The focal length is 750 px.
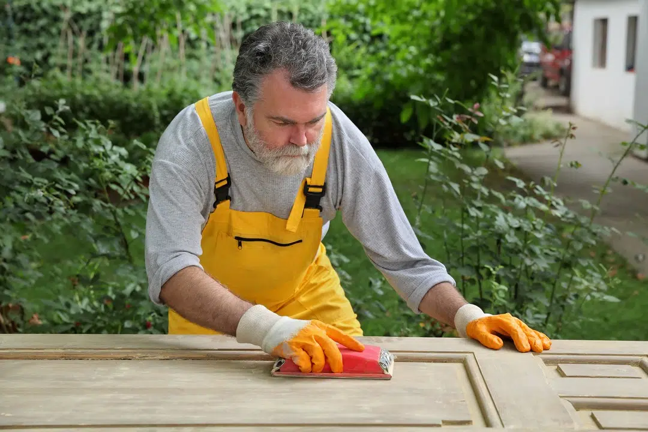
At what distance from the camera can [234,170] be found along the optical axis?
2354mm

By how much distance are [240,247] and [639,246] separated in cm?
451

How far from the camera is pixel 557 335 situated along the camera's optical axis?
3428mm

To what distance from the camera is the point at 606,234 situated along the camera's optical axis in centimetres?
319

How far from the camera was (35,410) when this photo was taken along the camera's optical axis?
62.9 inches

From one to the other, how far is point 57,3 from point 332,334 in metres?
10.7

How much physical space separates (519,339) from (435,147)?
4.12 ft

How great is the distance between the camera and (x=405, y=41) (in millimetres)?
6883

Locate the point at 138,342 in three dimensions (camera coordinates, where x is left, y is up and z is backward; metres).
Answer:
(0.50, -0.34, -2.02)

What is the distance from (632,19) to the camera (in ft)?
43.3

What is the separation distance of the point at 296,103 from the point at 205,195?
430 mm

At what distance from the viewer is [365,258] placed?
18.9 feet

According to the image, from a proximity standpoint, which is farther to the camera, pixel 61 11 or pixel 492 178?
pixel 61 11

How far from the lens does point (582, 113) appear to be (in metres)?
15.8

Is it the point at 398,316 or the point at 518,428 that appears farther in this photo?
the point at 398,316

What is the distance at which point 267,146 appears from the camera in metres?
2.22

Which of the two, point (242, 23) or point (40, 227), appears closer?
point (40, 227)

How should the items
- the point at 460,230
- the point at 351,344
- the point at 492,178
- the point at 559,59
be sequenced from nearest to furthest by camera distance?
the point at 351,344 → the point at 460,230 → the point at 492,178 → the point at 559,59

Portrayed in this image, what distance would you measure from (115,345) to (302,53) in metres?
0.95

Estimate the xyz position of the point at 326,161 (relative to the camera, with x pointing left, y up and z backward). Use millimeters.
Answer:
(-8, 172, -2355)

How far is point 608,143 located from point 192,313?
10.3 meters

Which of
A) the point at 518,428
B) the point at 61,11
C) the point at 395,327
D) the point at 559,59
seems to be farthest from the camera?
the point at 559,59

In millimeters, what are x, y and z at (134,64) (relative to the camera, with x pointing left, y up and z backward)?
(2554, 2038, -10133)
